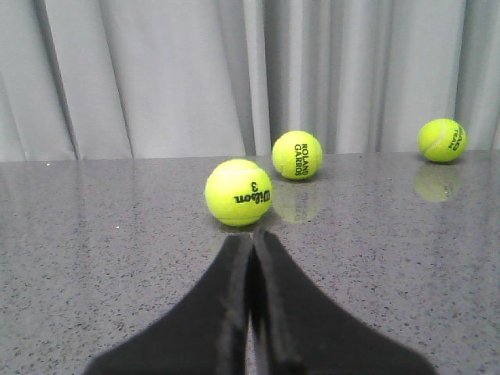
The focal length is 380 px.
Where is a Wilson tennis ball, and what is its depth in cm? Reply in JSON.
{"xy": [238, 187], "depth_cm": 36.3}
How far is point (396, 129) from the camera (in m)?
0.661
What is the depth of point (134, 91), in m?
0.638
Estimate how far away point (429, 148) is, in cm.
56.8
